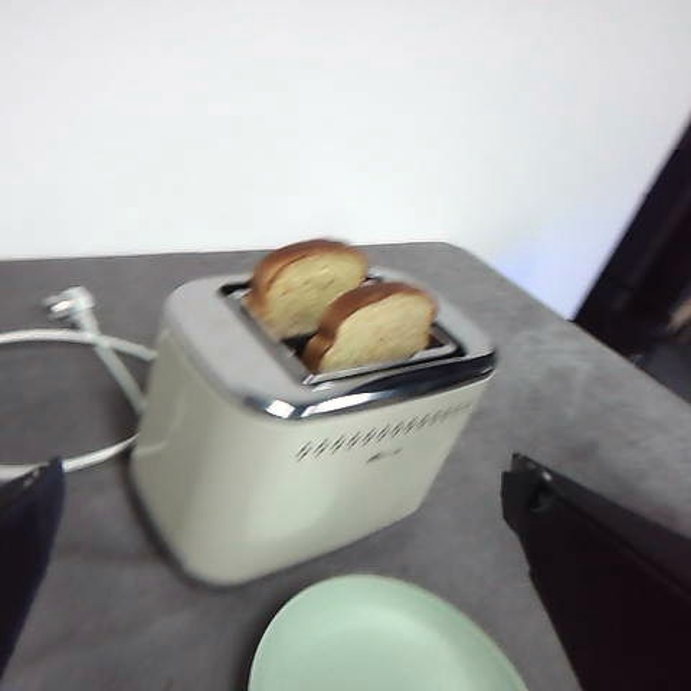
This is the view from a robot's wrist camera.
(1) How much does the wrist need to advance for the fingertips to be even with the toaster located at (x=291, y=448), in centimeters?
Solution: 23.8 cm in the pointing direction.
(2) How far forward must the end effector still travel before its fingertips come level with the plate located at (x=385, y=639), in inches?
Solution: Roughly 9.9 in.
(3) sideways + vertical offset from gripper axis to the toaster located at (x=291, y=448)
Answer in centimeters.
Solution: It's 0.3 cm right and 12.7 cm down.
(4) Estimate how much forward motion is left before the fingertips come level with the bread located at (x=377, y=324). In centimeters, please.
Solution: The bread located at (x=377, y=324) is 30.0 cm ahead.
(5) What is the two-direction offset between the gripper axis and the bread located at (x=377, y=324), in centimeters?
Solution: Shift 6.1 cm right and 6.8 cm down.
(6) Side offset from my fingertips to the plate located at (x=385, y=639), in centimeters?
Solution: Something like 7.0 cm right.
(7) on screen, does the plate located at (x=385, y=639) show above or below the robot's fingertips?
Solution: The plate located at (x=385, y=639) appears below the robot's fingertips in the 2D image.
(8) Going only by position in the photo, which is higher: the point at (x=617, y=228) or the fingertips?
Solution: The point at (x=617, y=228) is higher in the photo.
